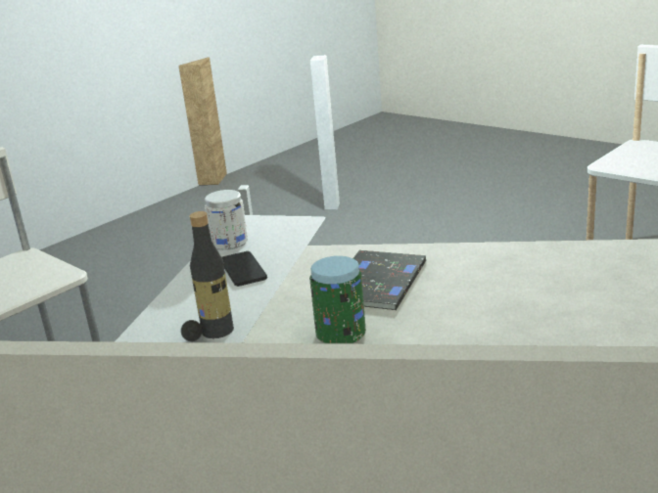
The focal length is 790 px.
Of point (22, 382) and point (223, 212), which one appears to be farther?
point (223, 212)

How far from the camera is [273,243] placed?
1783 mm

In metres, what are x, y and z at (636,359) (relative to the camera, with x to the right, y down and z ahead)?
(0.210, 0.077, 0.549)

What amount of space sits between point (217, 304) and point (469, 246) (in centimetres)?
57.7

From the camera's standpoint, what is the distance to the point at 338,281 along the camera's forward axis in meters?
1.31

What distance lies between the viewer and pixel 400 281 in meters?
1.53

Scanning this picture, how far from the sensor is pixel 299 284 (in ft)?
5.21

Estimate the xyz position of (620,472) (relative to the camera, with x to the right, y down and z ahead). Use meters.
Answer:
(0.212, 0.165, 0.586)

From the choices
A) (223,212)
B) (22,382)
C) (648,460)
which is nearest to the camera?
(648,460)

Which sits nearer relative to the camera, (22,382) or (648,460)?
(648,460)

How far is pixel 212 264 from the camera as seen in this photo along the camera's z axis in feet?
4.47

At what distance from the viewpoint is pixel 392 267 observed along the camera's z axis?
1591 mm

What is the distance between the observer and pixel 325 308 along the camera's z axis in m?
1.33

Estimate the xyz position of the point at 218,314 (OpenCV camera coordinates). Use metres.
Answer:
(-0.197, 0.122, 1.400)

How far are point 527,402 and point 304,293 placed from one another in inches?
39.10

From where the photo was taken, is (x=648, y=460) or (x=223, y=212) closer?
(x=648, y=460)

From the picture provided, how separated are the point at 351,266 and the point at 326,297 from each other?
0.07 meters

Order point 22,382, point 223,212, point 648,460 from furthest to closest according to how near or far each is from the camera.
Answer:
point 223,212 → point 22,382 → point 648,460

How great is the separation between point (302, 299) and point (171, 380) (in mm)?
916

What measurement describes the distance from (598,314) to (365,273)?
44.1 centimetres

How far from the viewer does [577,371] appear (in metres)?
0.56

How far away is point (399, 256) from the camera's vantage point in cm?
163.3

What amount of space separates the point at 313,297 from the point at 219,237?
478 mm
